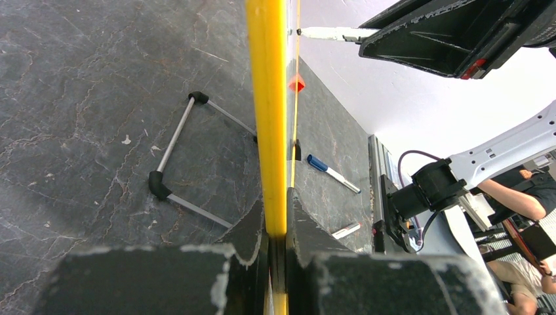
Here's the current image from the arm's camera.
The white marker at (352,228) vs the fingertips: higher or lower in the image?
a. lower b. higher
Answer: a
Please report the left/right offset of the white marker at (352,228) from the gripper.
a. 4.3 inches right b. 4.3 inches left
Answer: a
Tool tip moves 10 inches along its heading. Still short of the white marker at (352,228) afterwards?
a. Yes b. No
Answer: b
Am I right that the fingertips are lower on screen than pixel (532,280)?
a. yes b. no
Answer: b
